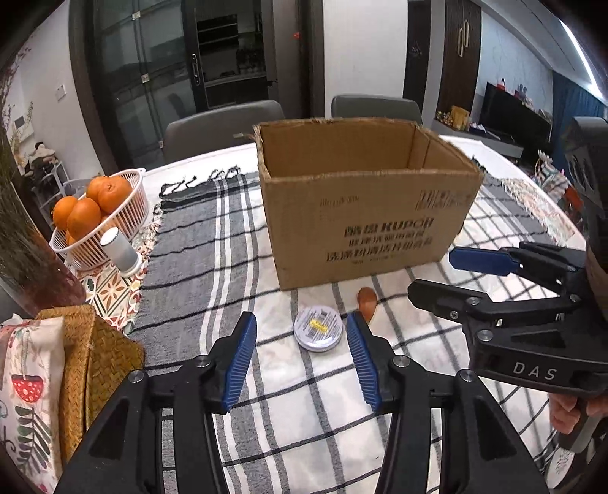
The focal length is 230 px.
The spot at <155, 205> is at a depth of 42.3 centimeters.
Relative to the camera, the spot at <143, 338> sits at a depth of 23.2 centimeters.
From the lens, the spot at <458, 307> is about 9.5 centimeters away.
From where the picture was taken, the spot at <174, 249> is about 32.9 centimeters away.
Along the camera's viewing axis, the spot at <329, 58> is 100.7 centimeters out.
When the spot at <135, 184> and the spot at <371, 375> are compared by camera distance, the farther is the spot at <135, 184>.
The Euclidean distance from the spot at <135, 184> to the spot at <329, 58> measures 131.1 centimeters.
